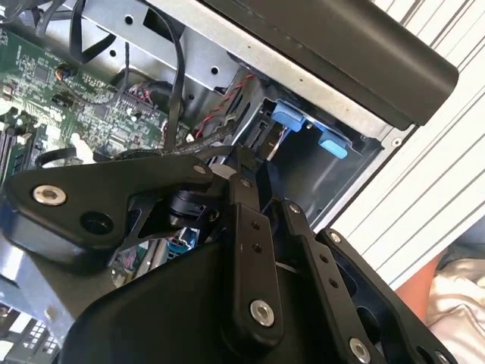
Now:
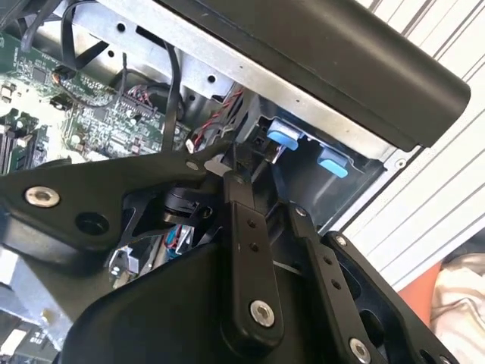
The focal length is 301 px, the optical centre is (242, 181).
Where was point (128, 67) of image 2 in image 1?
[130, 66]
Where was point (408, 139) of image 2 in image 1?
[404, 118]
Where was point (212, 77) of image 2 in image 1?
[215, 69]
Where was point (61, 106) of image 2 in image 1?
[62, 103]
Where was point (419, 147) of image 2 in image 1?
[413, 126]
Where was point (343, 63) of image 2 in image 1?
[343, 44]
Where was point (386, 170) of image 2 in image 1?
[383, 148]
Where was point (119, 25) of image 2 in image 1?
[127, 18]
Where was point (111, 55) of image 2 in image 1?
[113, 55]
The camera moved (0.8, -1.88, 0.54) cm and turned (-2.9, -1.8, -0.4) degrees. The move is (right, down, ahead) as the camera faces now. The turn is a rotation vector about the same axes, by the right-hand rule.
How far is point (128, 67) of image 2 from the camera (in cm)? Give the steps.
Same point in image 1: (130, 66)
Lens distortion: small
With the camera's turn undone = (130, 66) rotated by (2.9, 1.8, 0.4) degrees = (139, 49)
Parallax in y = 49 - 67 = -18 px
Pixels from centre = 49 - 181 = -132 px
Depth = (focal length × move down - pixels from centre × move ahead) / parallax = (301 × (-1.88) - (-132) × 0.54) / (-18) = (-565.88 - (-71.28)) / (-18) = -494.6 / (-18) = 27.5 cm
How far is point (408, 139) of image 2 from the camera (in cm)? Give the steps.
Same point in image 1: (404, 118)
Lens distortion: small
With the camera's turn undone = (404, 118) rotated by (2.9, 1.8, 0.4) degrees = (419, 102)
Parallax in y = 102 - 139 = -37 px
Pixels from centre = 102 - 181 = -79 px
Depth = (focal length × move down - pixels from centre × move ahead) / parallax = (301 × (-1.88) - (-79) × 0.54) / (-37) = (-565.88 - (-42.66)) / (-37) = -523.22 / (-37) = 14.1 cm
